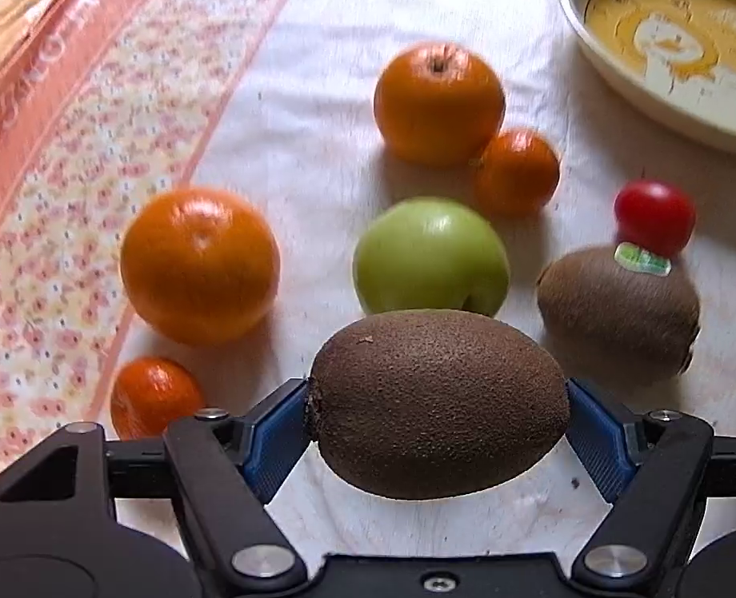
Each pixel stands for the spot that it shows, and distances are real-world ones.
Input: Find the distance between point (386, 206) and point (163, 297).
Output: ~10.8 cm.
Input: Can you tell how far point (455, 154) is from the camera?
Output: ~25.2 cm.
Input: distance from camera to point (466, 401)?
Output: ~12.7 cm.
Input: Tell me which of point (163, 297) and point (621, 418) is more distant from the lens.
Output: Point (163, 297).
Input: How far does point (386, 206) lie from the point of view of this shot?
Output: ~26.3 cm.
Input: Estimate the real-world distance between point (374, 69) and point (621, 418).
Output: ~25.1 cm.
